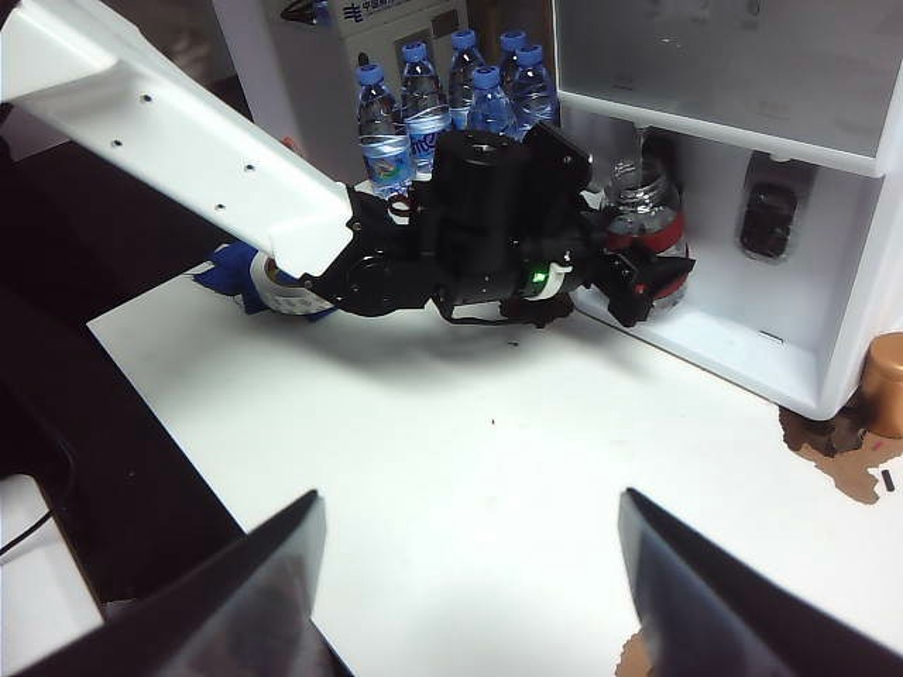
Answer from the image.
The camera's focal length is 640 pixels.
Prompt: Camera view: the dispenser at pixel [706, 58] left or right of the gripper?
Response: right

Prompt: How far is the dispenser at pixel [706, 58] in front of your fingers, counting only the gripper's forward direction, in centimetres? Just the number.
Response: 36.1

